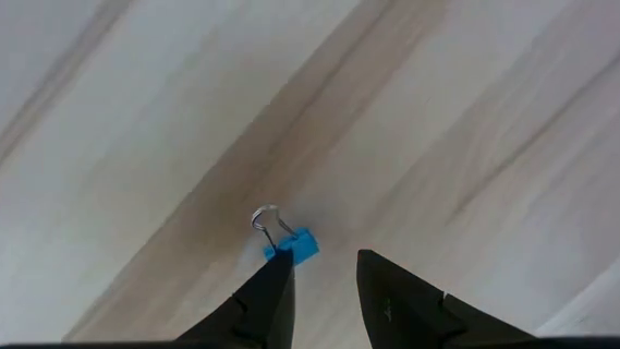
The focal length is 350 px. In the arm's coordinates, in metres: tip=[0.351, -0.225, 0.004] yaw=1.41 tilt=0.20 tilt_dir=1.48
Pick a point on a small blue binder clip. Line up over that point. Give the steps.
Small blue binder clip: at (290, 244)
Spot straight below the gripper: (323, 261)
Offset right in the picture ≈ -0.010 m
Offset up in the picture ≈ 0.007 m
Picture right, in the arm's axes = (cos(yaw), sin(yaw)) = (cos(1.41), sin(1.41)) = (0.160, 0.987)
Picture up, in the arm's axes = (-sin(yaw), cos(yaw)) = (-0.987, 0.160)
Move = offset right * picture right + offset up * picture up = -0.010 * (0.160, 0.987) + 0.007 * (-0.987, 0.160) = (-0.009, -0.009) m
Goal = tip + move = (0.351, -0.225) + (-0.009, -0.009) = (0.342, -0.234) m
Length of the move = sqrt((-0.009)^2 + (-0.009)^2) = 0.013 m
Lined up to begin with (within 0.02 m)? 0.013 < 0.02, so yes
